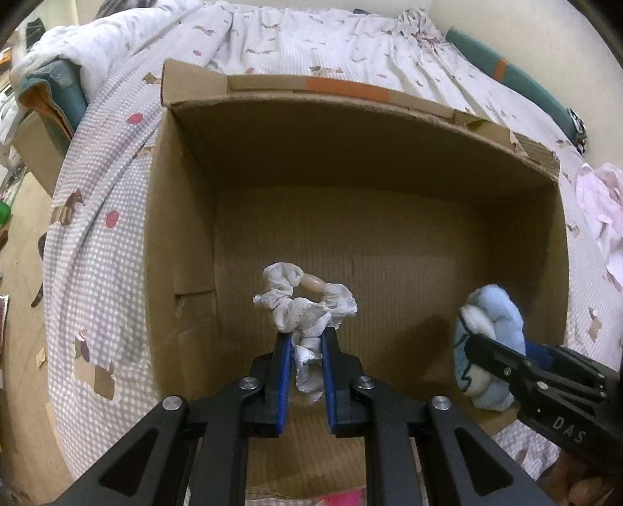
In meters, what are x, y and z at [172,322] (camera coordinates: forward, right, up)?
(0.093, -0.059, -0.029)

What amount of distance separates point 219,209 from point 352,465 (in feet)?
0.639

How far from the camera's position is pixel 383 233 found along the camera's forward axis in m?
0.202

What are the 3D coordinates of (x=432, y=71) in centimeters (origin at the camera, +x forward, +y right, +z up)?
(56.5, 38.0, 57.5)

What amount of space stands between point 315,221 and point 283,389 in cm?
13.9

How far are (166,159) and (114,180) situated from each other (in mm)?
247

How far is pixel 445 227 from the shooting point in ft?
0.702

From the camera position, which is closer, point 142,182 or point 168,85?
point 168,85

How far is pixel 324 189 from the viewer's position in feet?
0.645

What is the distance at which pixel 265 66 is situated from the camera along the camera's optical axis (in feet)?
1.387

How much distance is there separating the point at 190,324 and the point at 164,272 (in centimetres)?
4.0

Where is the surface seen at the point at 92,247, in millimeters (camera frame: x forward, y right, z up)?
(192, -234, 10)

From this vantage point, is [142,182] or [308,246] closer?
[308,246]

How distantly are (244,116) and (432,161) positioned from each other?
0.386ft

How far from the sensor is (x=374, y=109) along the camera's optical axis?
9.8cm

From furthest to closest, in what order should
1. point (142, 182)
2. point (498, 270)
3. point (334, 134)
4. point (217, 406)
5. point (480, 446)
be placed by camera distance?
point (142, 182) > point (498, 270) > point (334, 134) > point (217, 406) > point (480, 446)

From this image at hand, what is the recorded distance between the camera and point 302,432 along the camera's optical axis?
135 mm

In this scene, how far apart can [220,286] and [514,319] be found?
0.679 ft

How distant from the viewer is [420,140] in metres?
0.120

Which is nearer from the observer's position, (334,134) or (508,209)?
(334,134)

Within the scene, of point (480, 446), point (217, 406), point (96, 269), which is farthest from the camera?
point (96, 269)

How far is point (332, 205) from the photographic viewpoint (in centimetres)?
19.7

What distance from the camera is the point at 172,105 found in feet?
0.271
